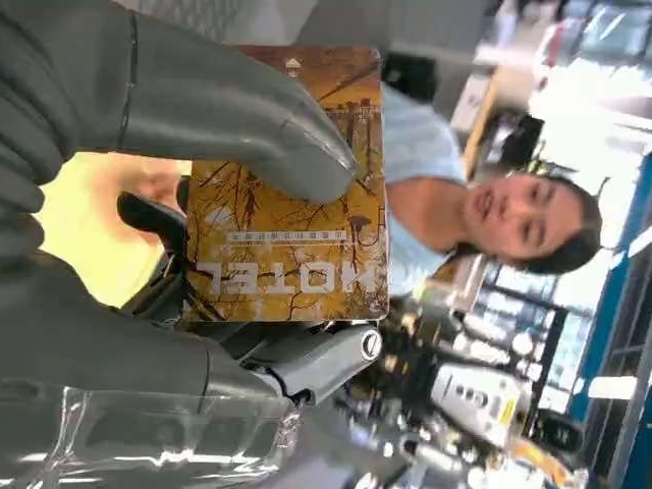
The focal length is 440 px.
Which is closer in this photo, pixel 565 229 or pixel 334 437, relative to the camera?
pixel 565 229

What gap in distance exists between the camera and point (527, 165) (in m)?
3.063

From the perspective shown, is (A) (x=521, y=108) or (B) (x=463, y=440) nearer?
(B) (x=463, y=440)

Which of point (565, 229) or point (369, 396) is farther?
point (369, 396)

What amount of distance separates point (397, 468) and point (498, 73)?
108.89 inches

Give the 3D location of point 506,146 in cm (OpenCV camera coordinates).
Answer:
(129.5, -70.4, 309.6)

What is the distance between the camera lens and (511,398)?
172.9 cm

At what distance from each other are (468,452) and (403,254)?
1346 mm

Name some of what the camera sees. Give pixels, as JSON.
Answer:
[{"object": "hotel card", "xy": [289, 203]}]

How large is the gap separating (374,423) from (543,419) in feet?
2.343

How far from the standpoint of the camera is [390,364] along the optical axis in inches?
79.14

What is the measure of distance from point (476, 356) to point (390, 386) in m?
0.407

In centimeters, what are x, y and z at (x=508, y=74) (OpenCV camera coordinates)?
(123.7, -114.7, 292.0)

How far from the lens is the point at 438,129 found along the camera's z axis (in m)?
0.915

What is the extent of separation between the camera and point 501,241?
768 millimetres

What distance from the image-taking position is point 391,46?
2.934m

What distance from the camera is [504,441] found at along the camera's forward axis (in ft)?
5.596

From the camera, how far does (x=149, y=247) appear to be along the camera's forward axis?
21.63 inches
